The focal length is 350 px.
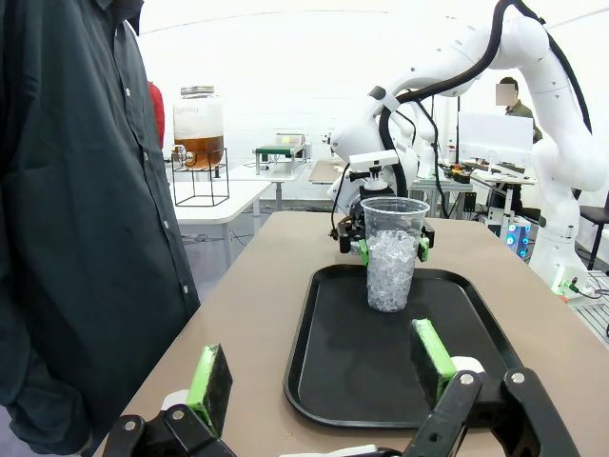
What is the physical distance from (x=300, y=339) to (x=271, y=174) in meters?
2.114

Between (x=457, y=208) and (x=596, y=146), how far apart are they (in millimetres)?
1945

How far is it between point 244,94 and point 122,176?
11.873 ft

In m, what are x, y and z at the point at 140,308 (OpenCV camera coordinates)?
(-0.214, 0.096, 0.403)

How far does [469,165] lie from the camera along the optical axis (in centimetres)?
259.9

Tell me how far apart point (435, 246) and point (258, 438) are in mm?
567

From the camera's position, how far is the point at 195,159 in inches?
39.01

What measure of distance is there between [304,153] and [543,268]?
2357 mm

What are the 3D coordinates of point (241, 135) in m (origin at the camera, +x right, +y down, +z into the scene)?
(-0.740, -1.124, 3.776)

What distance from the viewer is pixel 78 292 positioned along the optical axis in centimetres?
31.8

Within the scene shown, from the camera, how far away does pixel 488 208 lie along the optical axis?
2492 mm

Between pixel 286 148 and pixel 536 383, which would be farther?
pixel 286 148

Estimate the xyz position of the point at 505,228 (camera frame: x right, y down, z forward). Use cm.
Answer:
(154.9, -4.9, 236.8)

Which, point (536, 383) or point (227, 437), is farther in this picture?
point (227, 437)

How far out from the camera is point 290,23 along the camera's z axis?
10.866ft

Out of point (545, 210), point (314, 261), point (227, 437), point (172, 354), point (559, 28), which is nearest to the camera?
point (227, 437)

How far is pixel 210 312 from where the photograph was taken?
0.467m

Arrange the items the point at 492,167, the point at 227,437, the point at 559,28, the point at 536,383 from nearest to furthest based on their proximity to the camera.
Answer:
the point at 536,383 < the point at 227,437 < the point at 492,167 < the point at 559,28

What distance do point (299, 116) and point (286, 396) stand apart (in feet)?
12.032

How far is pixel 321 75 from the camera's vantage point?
3.504 metres

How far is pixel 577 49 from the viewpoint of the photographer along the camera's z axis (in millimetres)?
2496

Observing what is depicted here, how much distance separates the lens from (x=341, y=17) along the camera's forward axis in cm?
325.9

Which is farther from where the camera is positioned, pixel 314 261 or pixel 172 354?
pixel 314 261
